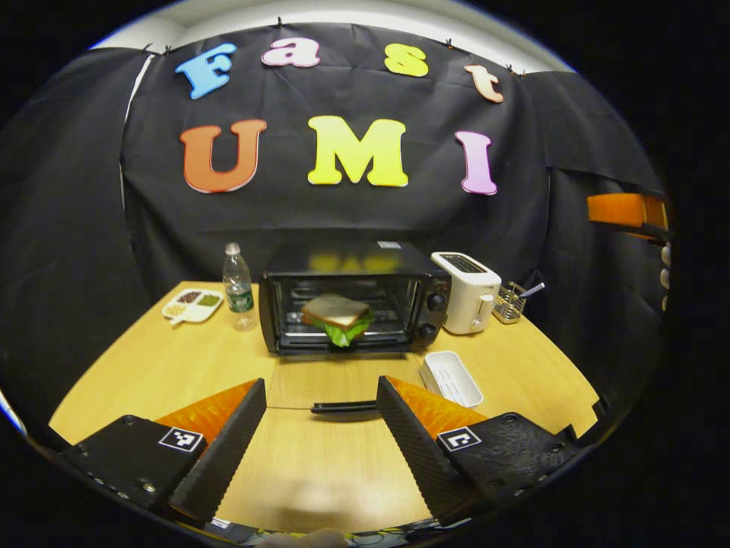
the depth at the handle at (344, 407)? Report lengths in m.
Its depth is about 0.291 m.
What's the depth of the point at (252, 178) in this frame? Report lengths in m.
Approximately 0.657 m.
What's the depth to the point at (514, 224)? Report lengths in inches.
Maybe 33.6 in.
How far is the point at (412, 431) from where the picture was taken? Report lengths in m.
0.085 m.
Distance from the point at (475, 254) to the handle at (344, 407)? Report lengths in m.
~0.802 m
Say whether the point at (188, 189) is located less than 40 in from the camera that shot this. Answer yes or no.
Yes.
